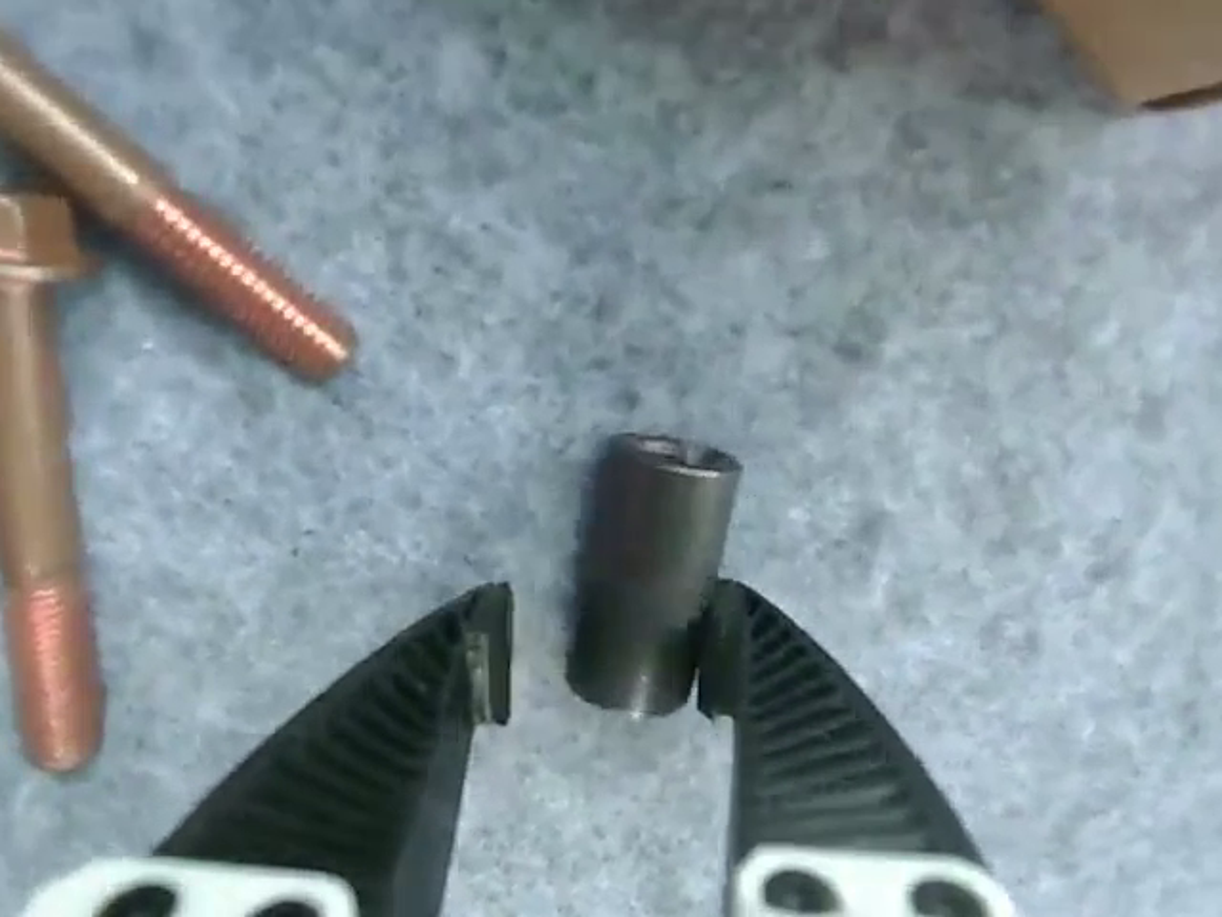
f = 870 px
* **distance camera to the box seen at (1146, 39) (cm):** 10
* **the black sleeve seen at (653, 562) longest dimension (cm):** 4
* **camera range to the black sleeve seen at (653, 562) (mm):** 106
